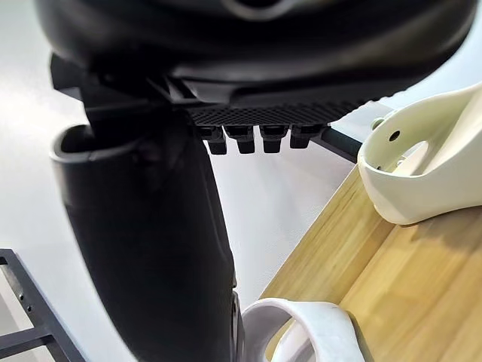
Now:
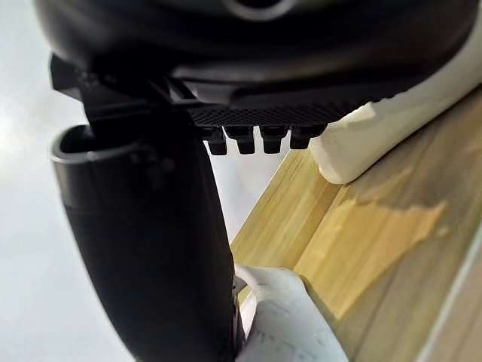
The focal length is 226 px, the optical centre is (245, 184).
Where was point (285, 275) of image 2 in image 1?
[340, 327]
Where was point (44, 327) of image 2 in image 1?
hidden
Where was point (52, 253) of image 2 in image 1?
hidden
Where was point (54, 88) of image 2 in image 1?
on the gripper
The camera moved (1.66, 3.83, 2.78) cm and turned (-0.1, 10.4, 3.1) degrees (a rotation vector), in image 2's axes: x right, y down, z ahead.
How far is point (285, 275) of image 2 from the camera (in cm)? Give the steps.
Match in image 1: (340, 327)
Lens distortion: small
Corrected for the turn = (340, 327) rotated by (0.1, -10.4, -3.1) degrees = (302, 314)
Parallax in y = 314 - 275 = 39 px
Pixels from centre = 314 - 184 = 130 px
Depth = (focal length × move down - pixels from centre × move ahead) / parallax = (226 × 3.83 - 130 × 2.78) / 39 = (865.58 - 361.4) / 39 = 504.18 / 39 = 12.9 cm
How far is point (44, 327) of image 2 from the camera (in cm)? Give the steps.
Match in image 1: hidden, so can't triangulate
Depth by eye ≈ 27.1 cm
